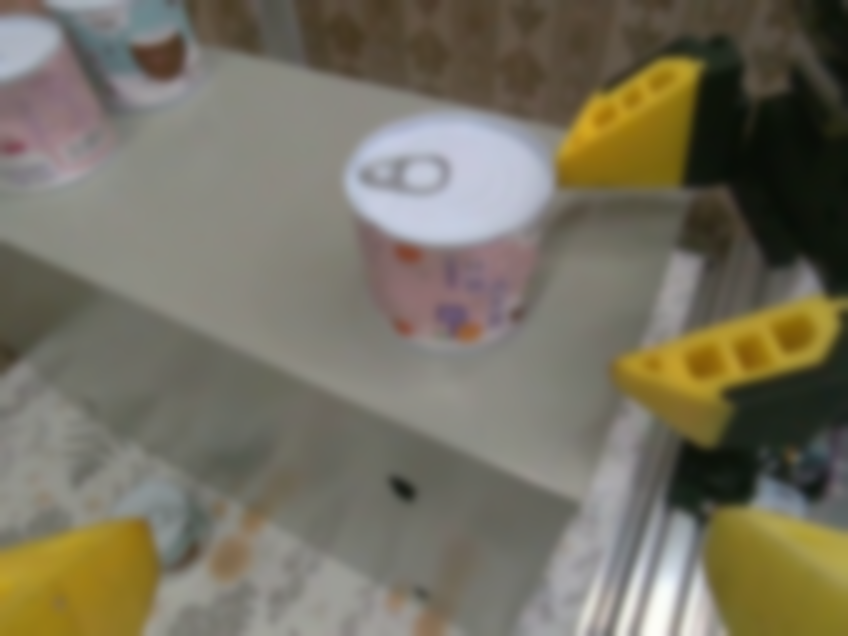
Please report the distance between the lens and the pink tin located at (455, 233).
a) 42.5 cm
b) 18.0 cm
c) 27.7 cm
b)

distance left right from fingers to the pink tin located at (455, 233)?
Right by 1.0 cm.

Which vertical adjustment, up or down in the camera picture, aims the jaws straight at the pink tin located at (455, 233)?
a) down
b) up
b)

